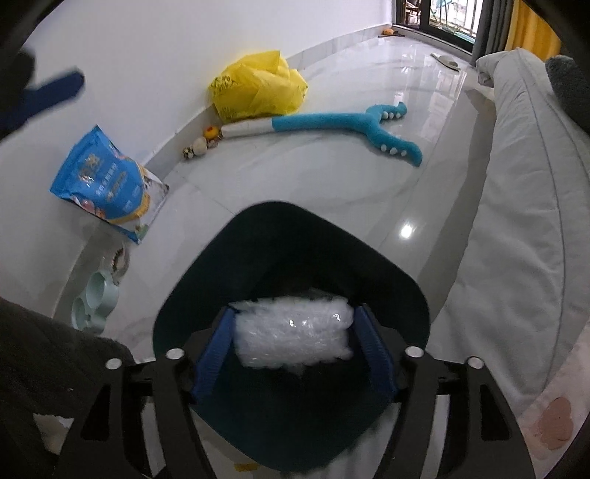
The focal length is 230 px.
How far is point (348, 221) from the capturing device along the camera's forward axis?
51.2 centimetres

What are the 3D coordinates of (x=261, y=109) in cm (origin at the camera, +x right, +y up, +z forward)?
(-10.7, 43.9, 61.3)

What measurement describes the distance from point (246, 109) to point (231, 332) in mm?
716

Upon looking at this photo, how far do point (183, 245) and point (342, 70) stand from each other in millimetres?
994

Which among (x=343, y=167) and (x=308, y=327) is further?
(x=343, y=167)

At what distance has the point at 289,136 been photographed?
0.641 metres

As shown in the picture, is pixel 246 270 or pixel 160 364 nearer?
pixel 160 364

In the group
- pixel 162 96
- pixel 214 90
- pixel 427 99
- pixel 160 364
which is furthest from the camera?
pixel 427 99

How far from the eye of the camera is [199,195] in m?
0.609

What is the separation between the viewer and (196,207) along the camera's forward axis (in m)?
0.594

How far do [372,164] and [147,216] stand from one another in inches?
26.36

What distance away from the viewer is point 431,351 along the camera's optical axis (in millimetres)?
183

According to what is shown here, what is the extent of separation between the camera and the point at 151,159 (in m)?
0.598

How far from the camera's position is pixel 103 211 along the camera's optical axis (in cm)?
44.6

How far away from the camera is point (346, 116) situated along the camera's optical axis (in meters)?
0.584

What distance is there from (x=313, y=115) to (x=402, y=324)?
0.638 metres

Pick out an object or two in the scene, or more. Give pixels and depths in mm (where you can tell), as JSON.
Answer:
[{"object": "clear crinkled plastic packet", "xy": [290, 332]}, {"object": "blue pet-food bag", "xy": [106, 184], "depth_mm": 424}]

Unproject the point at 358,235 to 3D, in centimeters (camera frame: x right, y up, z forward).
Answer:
(14.1, 2.9, 49.5)
